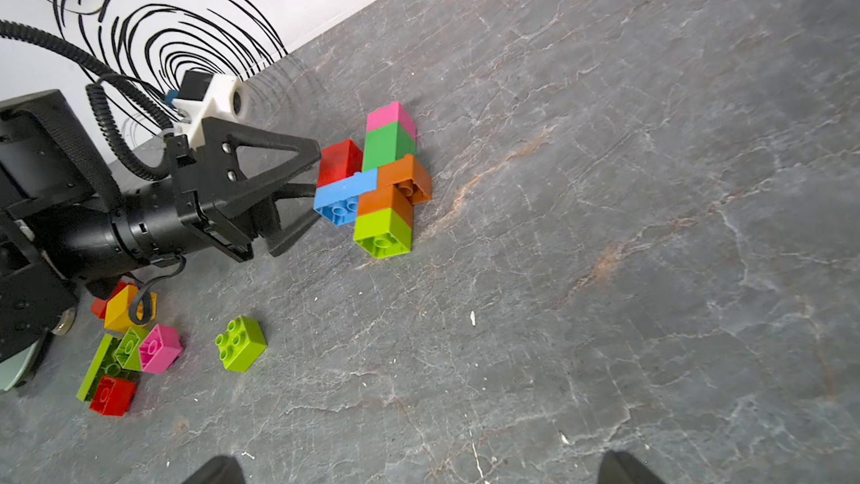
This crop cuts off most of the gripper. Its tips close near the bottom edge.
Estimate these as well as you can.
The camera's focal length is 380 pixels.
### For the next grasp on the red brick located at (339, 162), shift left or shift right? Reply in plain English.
Horizontally, the red brick located at (339, 162) is offset from the gripper to the left.

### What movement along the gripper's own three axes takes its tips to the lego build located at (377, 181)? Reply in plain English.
Measured from the fingertips in the gripper frame, the lego build located at (377, 181) lies 3.6 centimetres to the left, 0.3 centimetres up and 22.5 centimetres forward.

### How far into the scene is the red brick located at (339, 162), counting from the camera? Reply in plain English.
Measured from the camera, the red brick located at (339, 162) is 32.6 centimetres away.

